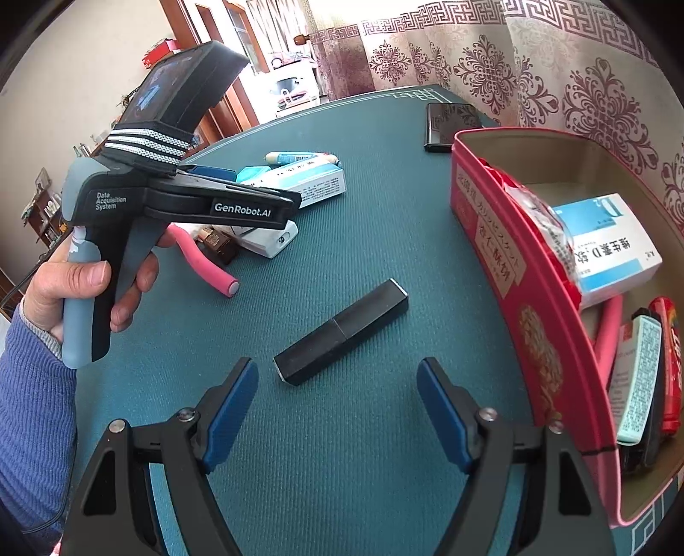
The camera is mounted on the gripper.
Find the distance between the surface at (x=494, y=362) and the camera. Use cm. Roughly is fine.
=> 12 cm
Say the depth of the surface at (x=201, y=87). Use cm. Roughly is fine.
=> 9 cm
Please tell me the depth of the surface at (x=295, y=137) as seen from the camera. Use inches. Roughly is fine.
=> 14 in
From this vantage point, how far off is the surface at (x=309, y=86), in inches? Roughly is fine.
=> 110 in
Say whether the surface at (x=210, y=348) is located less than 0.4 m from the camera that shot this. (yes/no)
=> Yes
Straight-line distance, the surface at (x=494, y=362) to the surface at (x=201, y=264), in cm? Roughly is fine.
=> 22 cm
